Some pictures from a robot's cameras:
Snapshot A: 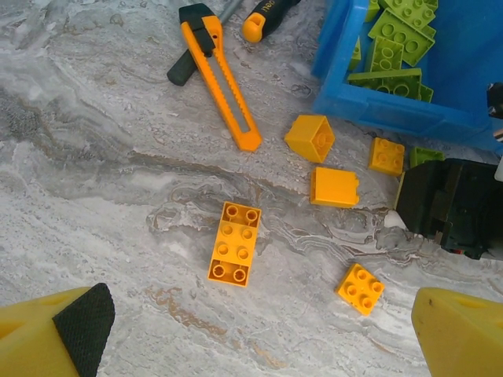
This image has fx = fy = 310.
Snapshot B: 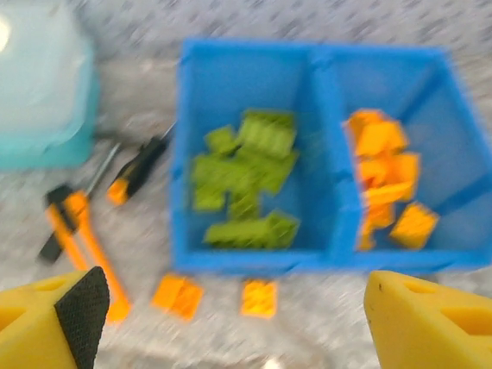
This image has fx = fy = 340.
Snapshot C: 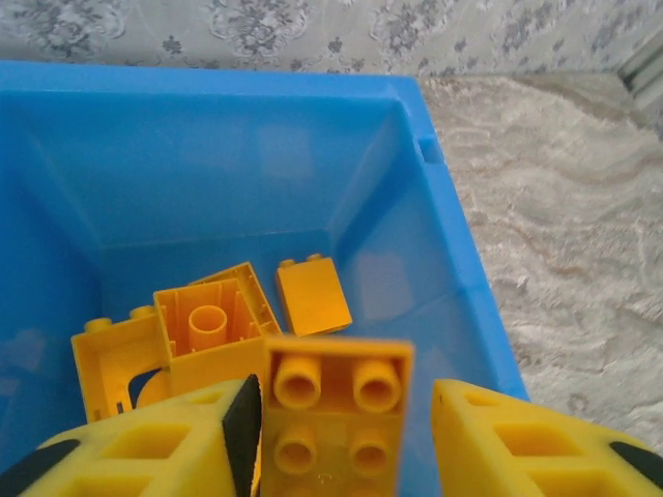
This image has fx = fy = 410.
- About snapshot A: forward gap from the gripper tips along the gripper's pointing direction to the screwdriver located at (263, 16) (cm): 28.3
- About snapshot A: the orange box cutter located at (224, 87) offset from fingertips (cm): 3.4 left / 3.3 up / 23.7 forward
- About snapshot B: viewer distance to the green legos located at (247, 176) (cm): 37.3
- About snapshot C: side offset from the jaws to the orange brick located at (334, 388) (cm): 0.2 left
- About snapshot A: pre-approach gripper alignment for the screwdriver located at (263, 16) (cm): 0.4 right / 9.6 up
